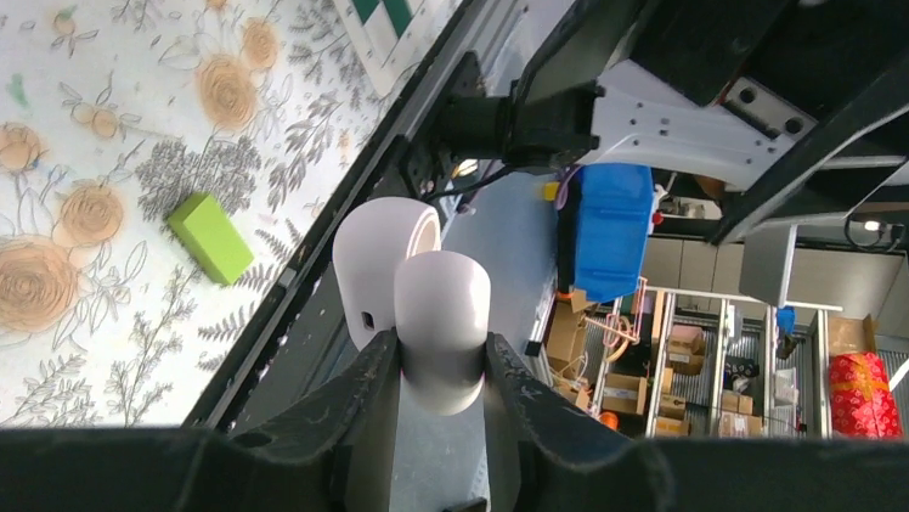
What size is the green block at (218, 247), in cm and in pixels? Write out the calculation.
Actual size ~ 5.2 cm
Edges: (184, 202), (240, 276)
Apparent size = sqrt((240 - 184)**2 + (276 - 202)**2) = 93 px
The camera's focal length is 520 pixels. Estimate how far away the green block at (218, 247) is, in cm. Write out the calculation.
Distance from the camera = focal length * actual size / apparent size = 520 * 5.2 / 93 = 29.1 cm
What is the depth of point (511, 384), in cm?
10.1
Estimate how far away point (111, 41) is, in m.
0.241
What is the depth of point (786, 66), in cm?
19.0
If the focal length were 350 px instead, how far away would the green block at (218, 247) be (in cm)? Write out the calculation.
Distance from the camera = focal length * actual size / apparent size = 350 * 5.2 / 93 = 19.6 cm
